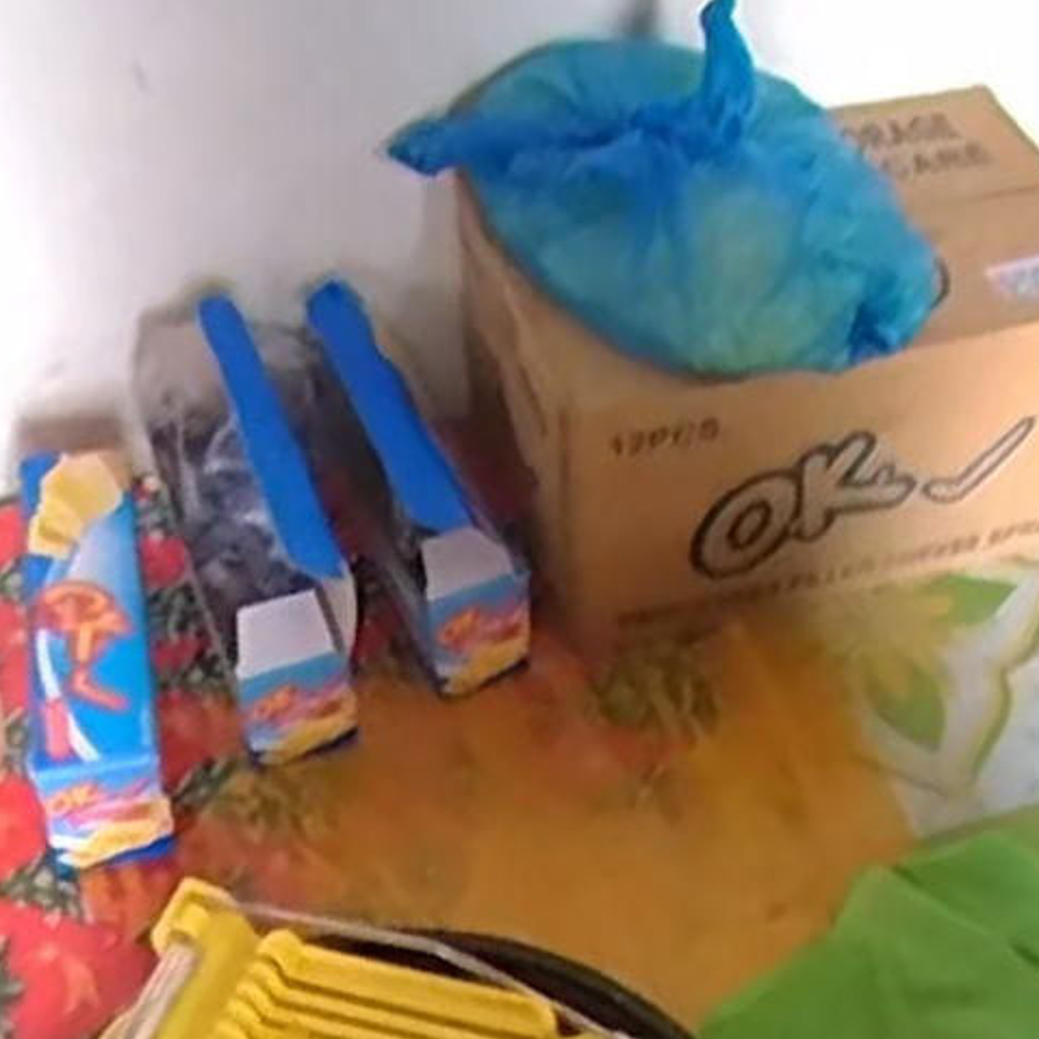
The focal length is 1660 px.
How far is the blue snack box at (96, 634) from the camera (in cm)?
70.4
